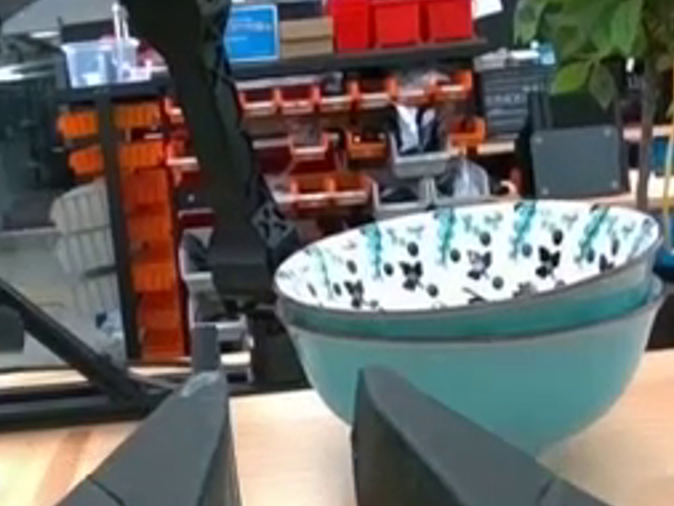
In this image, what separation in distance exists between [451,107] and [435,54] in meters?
0.165

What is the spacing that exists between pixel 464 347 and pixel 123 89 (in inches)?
108.51

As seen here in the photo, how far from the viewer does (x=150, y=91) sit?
2819 mm

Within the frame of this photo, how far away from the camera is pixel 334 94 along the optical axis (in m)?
2.612

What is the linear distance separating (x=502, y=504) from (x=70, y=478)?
647 mm

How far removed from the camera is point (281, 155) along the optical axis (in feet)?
8.969

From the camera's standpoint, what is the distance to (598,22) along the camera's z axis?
670mm

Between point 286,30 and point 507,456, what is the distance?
8.662 ft

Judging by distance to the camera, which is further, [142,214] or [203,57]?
[142,214]

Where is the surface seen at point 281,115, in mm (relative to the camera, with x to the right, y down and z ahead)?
(-183, -424, 2677)

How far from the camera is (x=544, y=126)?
270.1 centimetres

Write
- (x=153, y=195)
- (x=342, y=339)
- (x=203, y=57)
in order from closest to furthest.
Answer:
(x=342, y=339) → (x=203, y=57) → (x=153, y=195)

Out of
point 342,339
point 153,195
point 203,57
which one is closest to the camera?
point 342,339

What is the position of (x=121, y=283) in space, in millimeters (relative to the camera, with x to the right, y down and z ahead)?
(-762, 108, 2943)

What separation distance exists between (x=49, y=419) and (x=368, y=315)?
608 mm

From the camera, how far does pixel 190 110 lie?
697mm

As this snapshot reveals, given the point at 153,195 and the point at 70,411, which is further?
the point at 153,195

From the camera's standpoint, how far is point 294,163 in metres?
2.746

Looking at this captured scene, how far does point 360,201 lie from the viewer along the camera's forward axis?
2.694 metres

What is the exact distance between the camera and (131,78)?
284.7cm

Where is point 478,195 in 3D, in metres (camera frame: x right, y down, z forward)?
(0.399, -0.168, 2.632)

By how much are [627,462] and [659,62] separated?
1.566 feet

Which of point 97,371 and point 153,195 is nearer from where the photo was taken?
point 97,371
